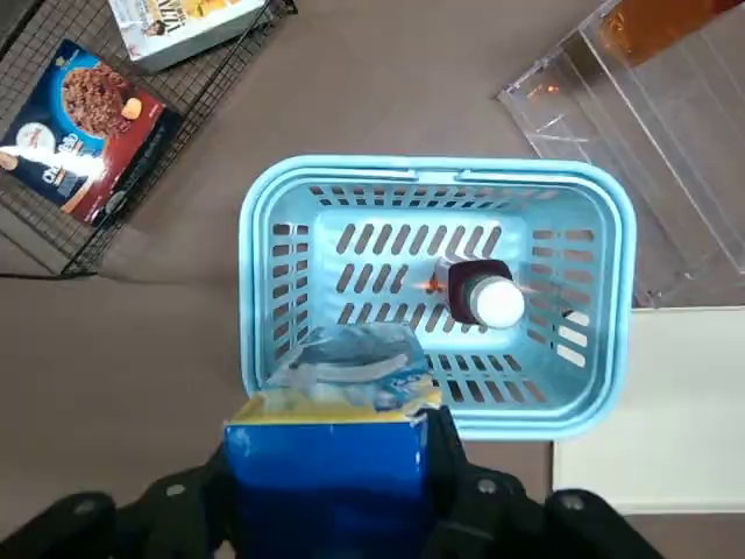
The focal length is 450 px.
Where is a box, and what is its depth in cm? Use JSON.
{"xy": [89, 131], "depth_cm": 47.1}
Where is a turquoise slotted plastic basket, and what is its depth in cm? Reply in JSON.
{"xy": [345, 233], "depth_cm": 53.7}
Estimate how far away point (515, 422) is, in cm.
38.4
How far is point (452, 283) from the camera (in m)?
0.415
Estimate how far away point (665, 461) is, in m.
0.568
